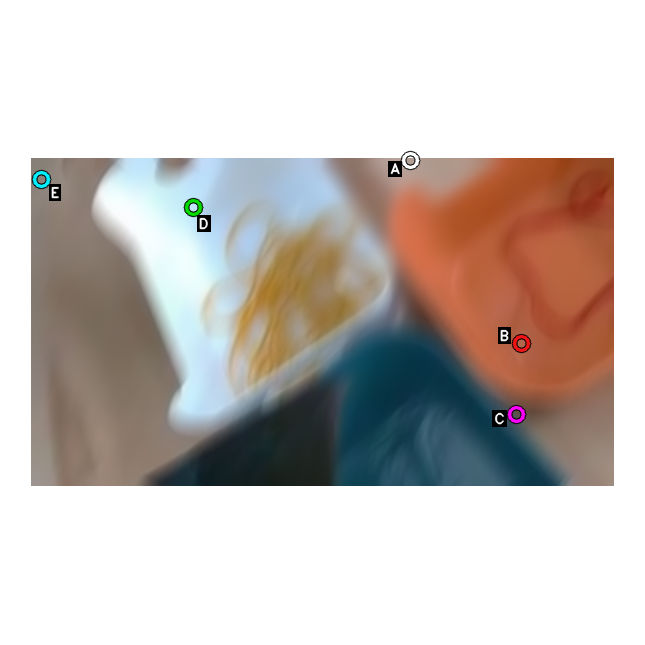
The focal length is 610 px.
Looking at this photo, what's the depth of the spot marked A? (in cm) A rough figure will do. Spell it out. forty-three centimetres
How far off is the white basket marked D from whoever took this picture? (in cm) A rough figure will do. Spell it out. forty-six centimetres
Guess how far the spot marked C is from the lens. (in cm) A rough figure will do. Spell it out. thirty-four centimetres
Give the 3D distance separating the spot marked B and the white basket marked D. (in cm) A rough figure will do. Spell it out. twenty-six centimetres
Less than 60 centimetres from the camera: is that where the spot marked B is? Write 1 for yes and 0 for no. 1
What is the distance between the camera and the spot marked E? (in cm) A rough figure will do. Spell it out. fifty-eight centimetres
